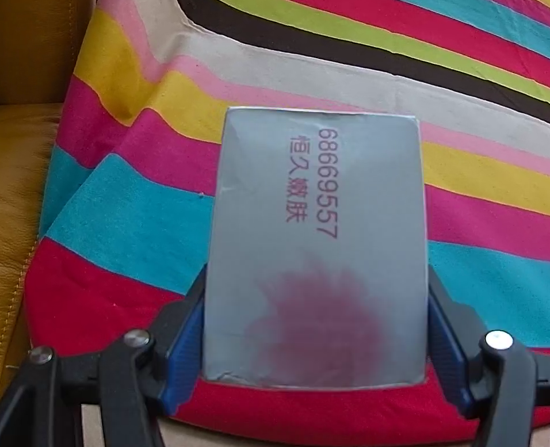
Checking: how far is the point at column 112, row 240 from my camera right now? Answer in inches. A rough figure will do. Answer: 7 in
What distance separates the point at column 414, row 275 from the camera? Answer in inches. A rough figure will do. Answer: 4 in
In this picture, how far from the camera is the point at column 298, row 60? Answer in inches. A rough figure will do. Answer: 11 in
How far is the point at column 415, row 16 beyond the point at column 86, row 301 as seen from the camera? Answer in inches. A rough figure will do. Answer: 7 in
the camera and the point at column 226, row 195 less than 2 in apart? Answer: No
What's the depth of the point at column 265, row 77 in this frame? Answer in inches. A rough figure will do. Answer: 11 in
